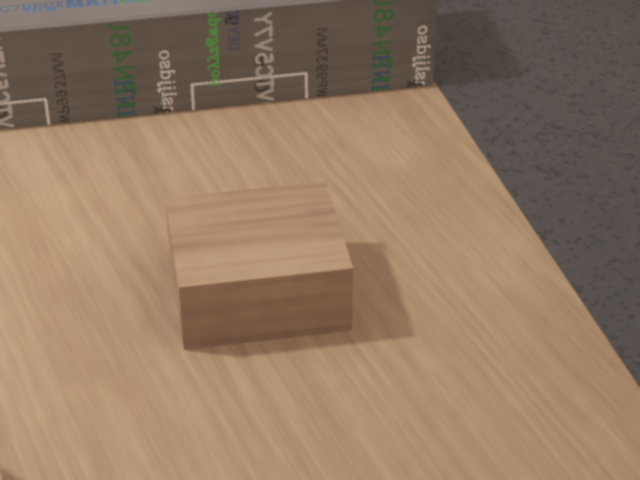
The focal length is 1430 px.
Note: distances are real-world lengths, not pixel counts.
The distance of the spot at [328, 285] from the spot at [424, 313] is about 1.3 inches.
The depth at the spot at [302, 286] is 14.9 inches.
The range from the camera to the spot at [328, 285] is 15.0 inches.
